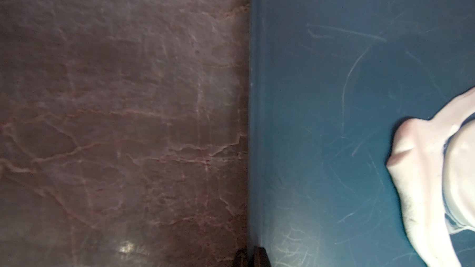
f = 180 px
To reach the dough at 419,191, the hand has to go right.
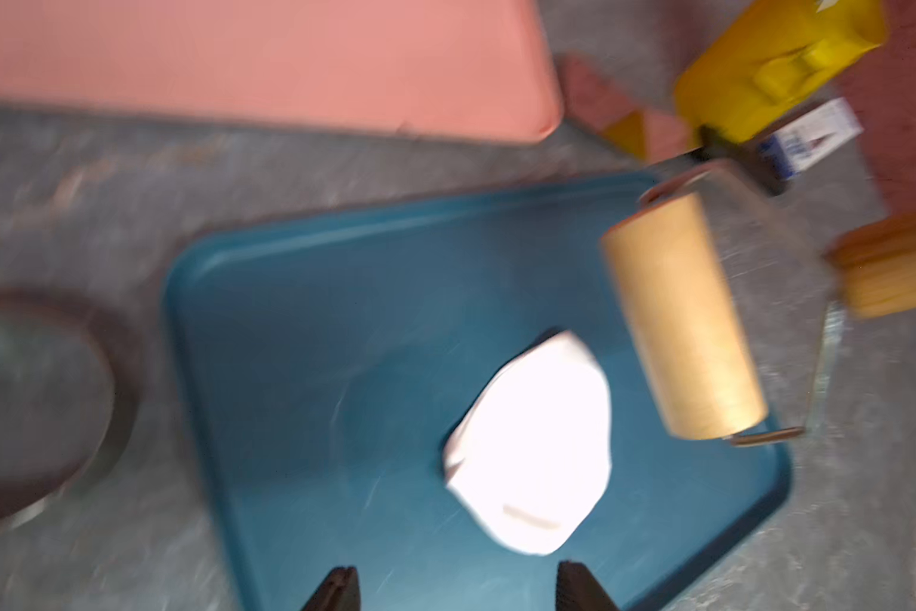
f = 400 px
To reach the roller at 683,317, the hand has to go right.
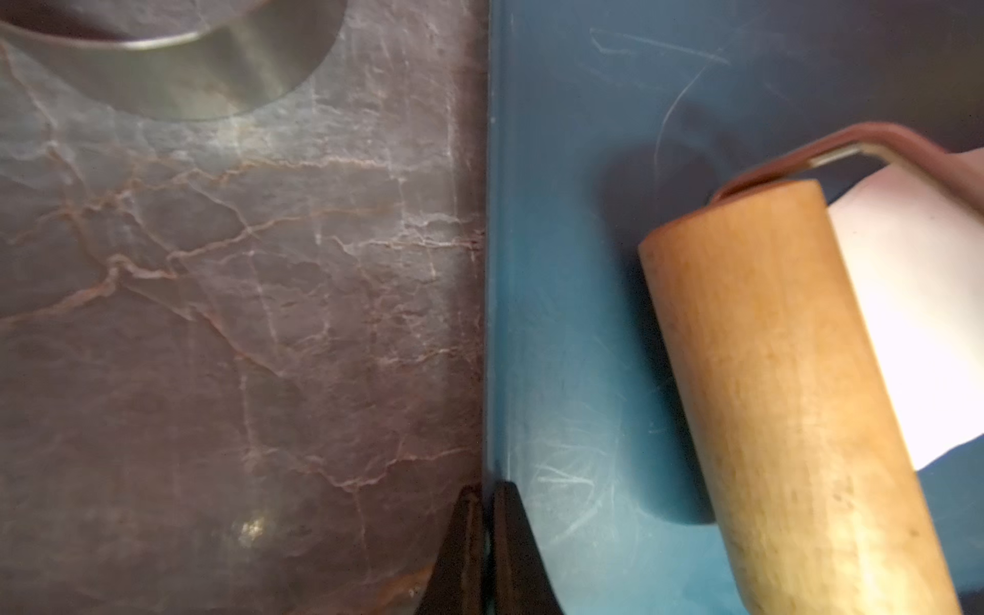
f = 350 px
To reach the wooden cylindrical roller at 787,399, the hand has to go right.
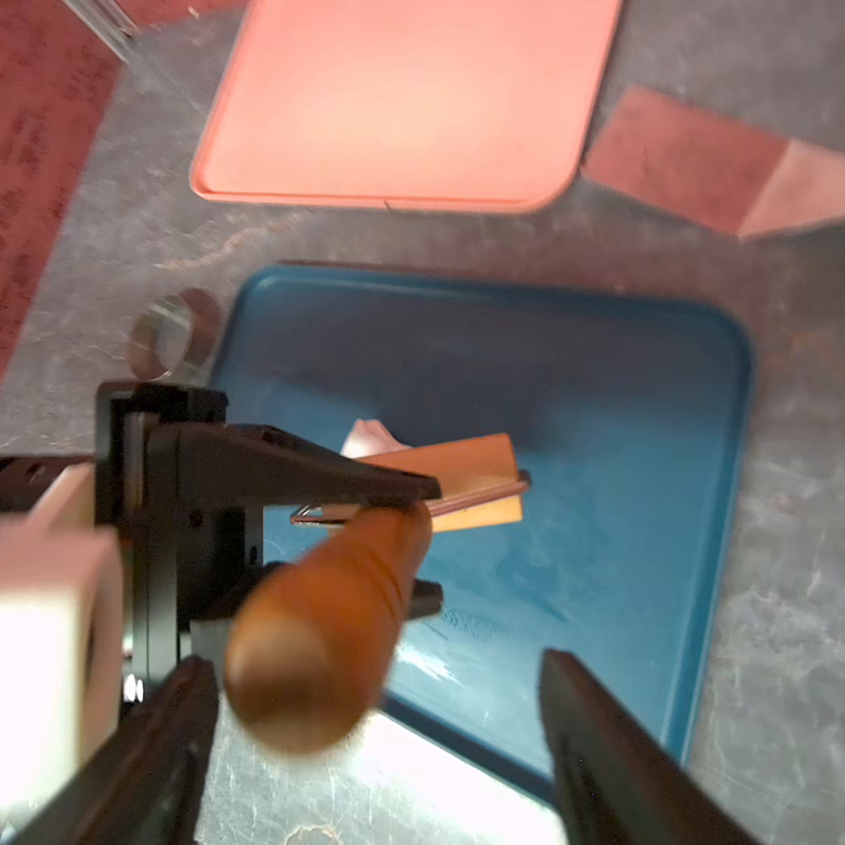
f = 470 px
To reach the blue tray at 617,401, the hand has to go right.
